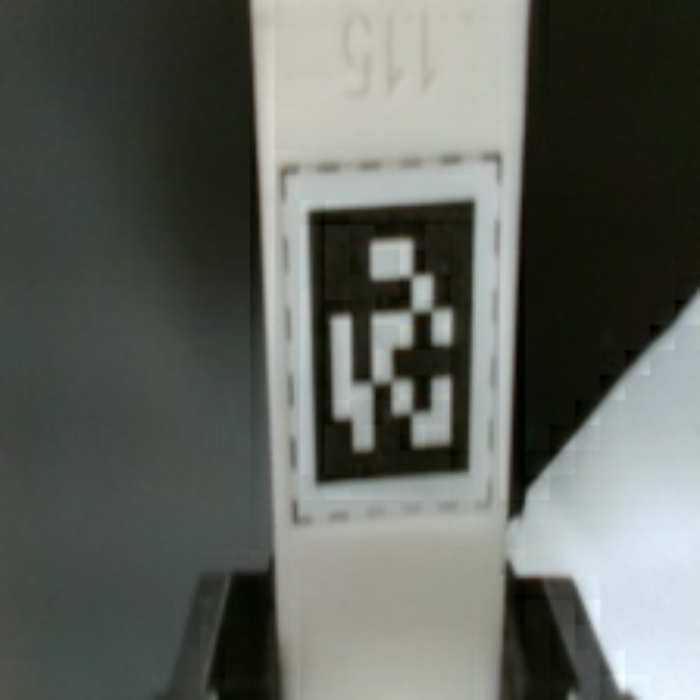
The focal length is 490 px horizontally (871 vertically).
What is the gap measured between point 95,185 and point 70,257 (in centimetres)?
1.2

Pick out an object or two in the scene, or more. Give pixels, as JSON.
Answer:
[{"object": "leg", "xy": [382, 314]}]

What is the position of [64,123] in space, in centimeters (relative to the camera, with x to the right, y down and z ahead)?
(-5.9, -2.5, 10.0)

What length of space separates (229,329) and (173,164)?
0.84 inches

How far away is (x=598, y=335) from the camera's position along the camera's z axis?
9.1 cm

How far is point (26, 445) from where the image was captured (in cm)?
11.7

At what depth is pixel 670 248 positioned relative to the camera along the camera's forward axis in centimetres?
8.6

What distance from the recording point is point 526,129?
0.086 meters

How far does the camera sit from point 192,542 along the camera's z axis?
115 millimetres

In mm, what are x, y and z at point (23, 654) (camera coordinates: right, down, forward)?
(-88, 46, 131)

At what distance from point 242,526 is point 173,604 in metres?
0.023

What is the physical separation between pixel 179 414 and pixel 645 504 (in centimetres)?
9.6

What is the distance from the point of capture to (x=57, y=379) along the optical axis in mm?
112

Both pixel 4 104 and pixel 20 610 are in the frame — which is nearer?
pixel 4 104

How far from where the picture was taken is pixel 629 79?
8.3 centimetres

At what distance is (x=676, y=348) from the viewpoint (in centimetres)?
8.9

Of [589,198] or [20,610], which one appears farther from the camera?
[20,610]
